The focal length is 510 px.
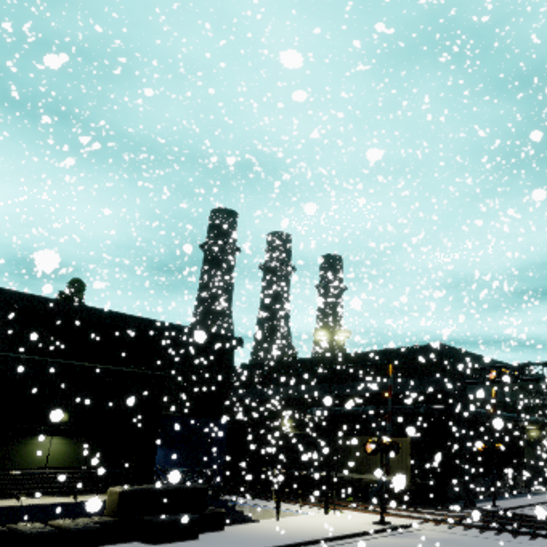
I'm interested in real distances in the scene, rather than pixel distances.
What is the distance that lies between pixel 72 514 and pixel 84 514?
1.35 ft

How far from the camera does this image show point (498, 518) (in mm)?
27336

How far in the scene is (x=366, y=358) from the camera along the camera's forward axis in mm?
42179

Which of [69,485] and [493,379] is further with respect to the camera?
[493,379]

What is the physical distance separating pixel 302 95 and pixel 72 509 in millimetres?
18953

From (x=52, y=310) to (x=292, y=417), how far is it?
2492 cm

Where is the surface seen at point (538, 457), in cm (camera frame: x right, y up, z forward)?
(2560, -1770, 4698)

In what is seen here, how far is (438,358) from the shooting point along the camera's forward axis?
122 feet

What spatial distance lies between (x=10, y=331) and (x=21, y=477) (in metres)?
9.50

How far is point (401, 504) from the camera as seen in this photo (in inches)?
1249

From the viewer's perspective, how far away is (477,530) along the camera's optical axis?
78.2ft

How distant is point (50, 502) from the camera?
1940 centimetres

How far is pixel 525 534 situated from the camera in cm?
2224

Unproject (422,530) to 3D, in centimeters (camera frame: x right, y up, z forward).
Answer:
(752, -1263, 2495)

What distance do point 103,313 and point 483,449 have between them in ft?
85.0

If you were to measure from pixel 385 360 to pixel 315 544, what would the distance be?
21.7 m

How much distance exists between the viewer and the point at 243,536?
2134cm

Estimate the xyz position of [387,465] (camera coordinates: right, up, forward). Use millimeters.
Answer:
(5832, -9549, 25268)

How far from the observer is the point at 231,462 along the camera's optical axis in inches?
1733
